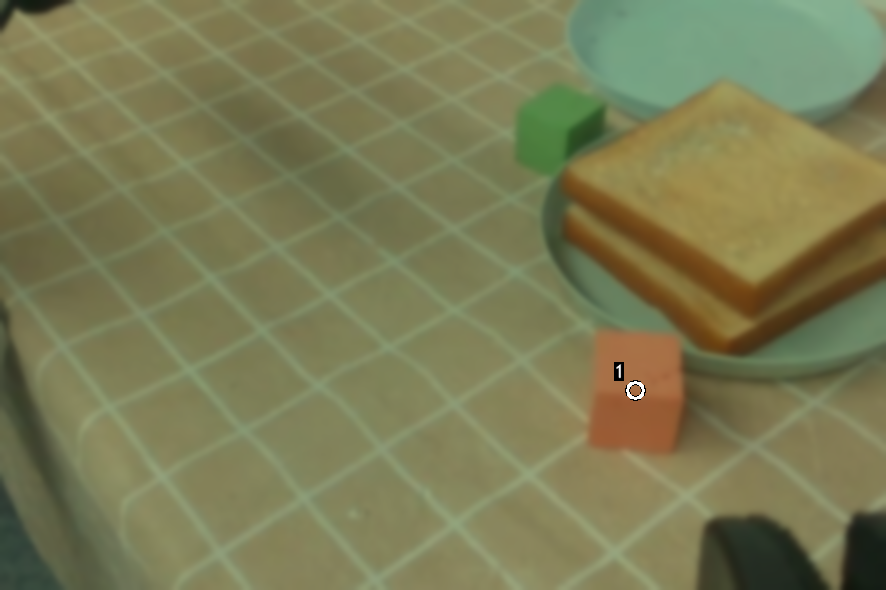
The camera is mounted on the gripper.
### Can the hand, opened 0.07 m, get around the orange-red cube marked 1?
yes

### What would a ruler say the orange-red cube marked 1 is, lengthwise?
Somewhere around 0.049 m.

